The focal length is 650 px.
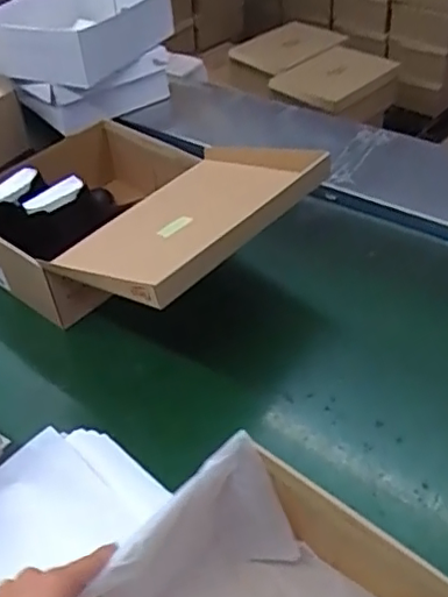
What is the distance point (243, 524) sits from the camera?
650 millimetres

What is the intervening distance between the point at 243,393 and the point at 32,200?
0.44 m

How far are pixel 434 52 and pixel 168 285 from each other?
1884mm

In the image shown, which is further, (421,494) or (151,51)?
(151,51)

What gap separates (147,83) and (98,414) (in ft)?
2.62

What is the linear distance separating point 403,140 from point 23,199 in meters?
0.73

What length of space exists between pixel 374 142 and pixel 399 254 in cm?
32.1

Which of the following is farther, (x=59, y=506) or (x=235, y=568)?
(x=59, y=506)

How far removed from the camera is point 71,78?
4.393 feet

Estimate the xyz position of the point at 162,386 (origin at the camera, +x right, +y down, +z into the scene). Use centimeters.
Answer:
(-8.6, 12.3, 90.0)

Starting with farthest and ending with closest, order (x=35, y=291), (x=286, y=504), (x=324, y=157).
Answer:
(x=35, y=291), (x=324, y=157), (x=286, y=504)

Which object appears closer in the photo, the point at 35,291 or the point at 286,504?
the point at 286,504

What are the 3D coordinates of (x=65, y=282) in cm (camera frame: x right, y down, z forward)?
(-23.0, -2.3, 94.7)

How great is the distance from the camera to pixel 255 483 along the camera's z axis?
642 millimetres

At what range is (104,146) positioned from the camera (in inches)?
47.23

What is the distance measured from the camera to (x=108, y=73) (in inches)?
52.84

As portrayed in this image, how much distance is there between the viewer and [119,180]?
128.7 cm

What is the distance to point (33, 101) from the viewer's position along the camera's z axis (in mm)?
1463

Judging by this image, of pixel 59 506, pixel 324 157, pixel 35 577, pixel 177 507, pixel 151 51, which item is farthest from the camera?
pixel 151 51

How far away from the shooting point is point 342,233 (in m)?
1.08

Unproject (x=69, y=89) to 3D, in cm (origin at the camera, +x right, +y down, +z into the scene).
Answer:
(-31.9, -43.1, 136.7)

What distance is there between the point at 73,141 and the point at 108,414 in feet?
1.76

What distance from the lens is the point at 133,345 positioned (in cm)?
96.0
